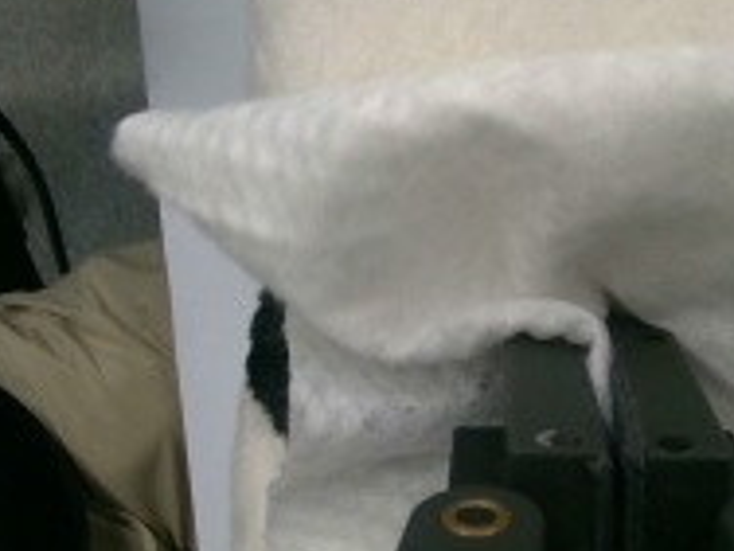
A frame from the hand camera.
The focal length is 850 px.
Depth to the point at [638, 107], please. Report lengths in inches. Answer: 3.4 inches
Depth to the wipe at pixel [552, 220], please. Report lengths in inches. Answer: 3.7 inches
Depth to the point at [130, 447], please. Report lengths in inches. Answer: 16.2 inches
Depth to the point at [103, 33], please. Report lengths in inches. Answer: 61.7 inches
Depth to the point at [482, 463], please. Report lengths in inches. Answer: 3.4 inches
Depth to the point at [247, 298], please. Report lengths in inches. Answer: 12.5 inches
